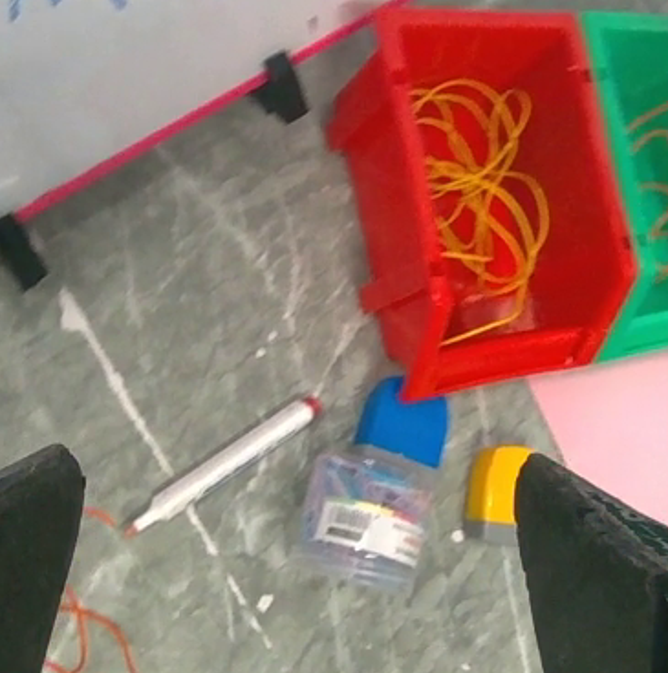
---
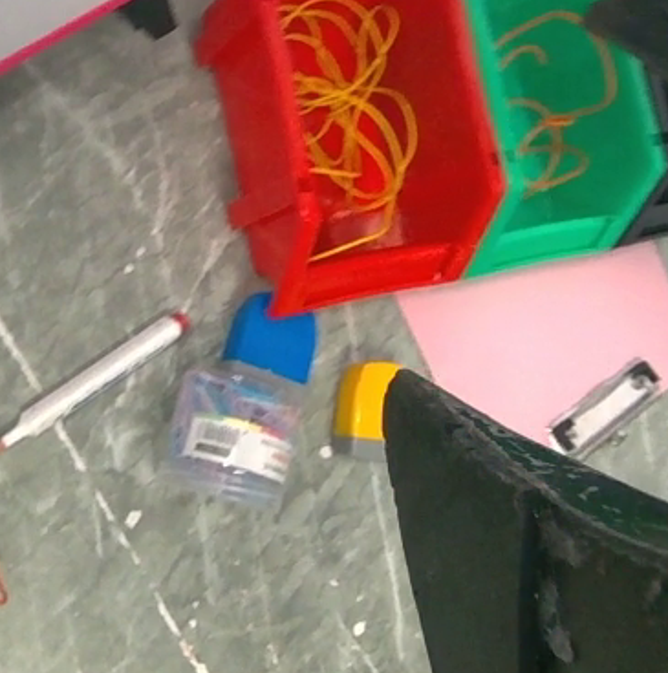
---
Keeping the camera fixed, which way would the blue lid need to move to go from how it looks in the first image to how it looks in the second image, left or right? left
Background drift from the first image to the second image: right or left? left
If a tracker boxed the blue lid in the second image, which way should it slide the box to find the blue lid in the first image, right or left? right
